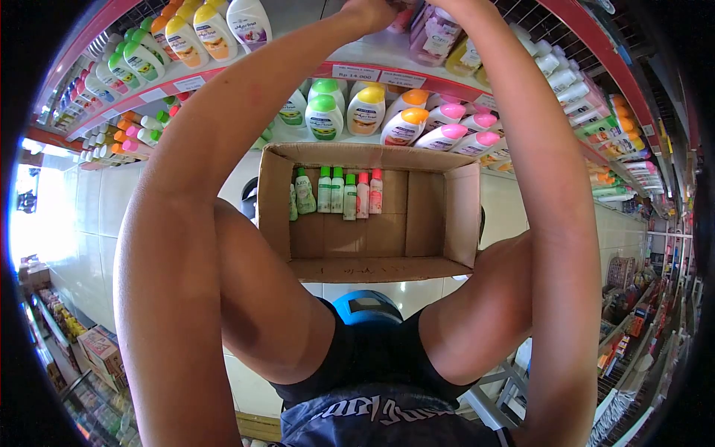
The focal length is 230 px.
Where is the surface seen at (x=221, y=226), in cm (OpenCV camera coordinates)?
(-12.9, 0.1, 18.0)

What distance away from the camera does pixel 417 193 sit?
26.65 inches

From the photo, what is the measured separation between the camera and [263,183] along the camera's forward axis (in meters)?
0.456

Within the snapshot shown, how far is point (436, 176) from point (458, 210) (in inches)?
6.70

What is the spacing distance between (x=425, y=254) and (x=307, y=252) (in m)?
0.376

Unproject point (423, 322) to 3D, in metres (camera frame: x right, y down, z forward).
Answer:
(0.108, 0.172, 0.368)

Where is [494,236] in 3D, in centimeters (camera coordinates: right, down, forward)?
(46.0, 4.0, 70.1)

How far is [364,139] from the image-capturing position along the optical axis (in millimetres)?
593

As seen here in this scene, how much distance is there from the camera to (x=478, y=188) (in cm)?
50.4

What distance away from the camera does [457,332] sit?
283 mm

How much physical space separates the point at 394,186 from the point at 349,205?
154 mm

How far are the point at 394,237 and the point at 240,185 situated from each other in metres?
0.508

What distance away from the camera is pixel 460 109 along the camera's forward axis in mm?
389

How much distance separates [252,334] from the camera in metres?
0.188

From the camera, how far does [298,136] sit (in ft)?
1.828

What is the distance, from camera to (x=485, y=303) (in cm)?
25.6

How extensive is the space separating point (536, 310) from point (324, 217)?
0.586 m
